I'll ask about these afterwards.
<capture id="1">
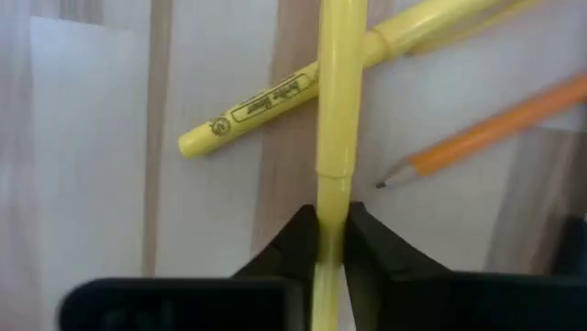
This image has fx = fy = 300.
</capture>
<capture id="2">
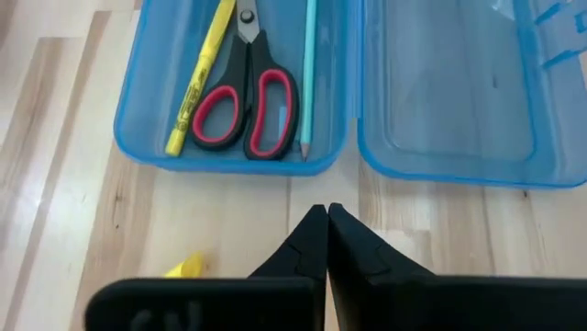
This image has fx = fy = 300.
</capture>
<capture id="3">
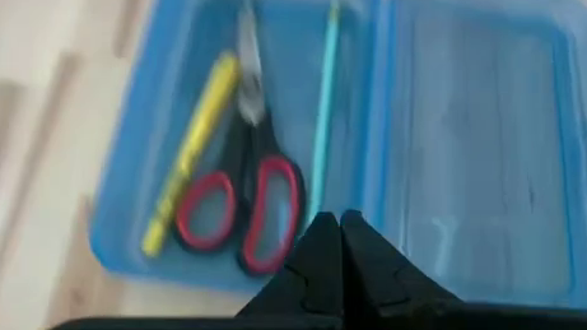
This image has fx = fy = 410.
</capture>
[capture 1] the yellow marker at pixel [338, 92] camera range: 0.08 m
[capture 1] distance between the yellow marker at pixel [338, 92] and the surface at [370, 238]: 0.04 m
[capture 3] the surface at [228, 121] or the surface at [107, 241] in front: The surface at [107, 241]
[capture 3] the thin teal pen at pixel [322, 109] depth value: 0.26 m
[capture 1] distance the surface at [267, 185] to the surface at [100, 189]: 0.06 m
